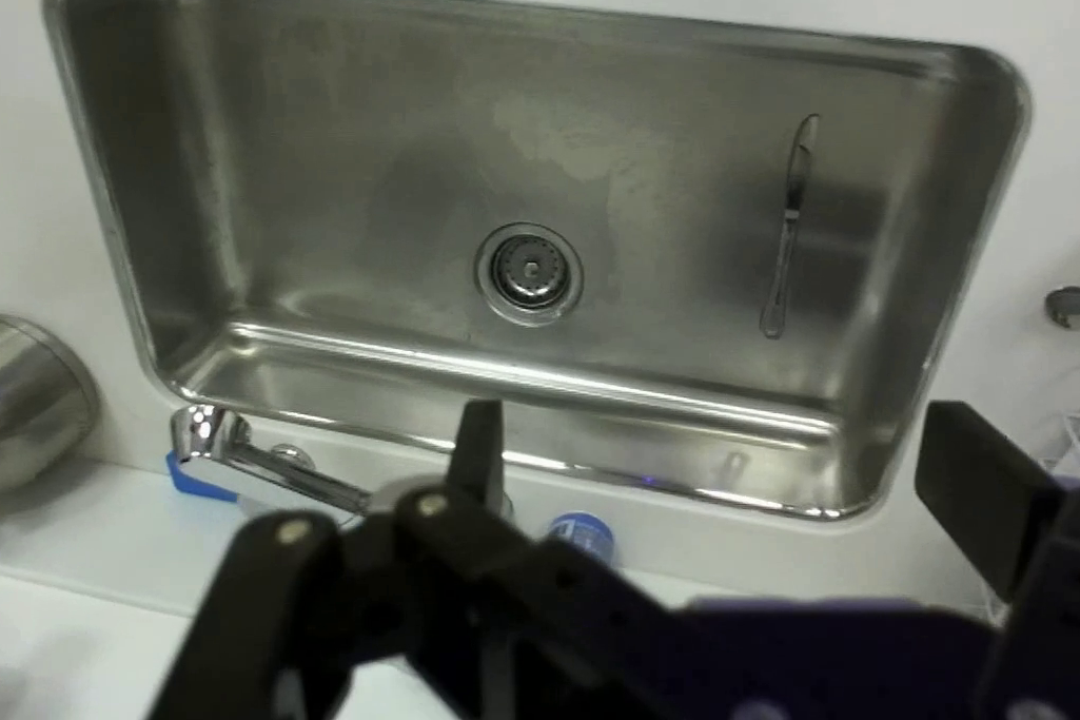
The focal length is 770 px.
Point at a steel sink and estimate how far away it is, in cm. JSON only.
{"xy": [389, 160], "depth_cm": 75.2}
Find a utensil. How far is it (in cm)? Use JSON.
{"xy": [1077, 307], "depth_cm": 54.5}
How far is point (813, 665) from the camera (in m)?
0.086
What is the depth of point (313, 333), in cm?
87.1
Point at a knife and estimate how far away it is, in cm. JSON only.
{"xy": [789, 225], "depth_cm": 69.9}
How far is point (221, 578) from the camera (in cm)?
9.8
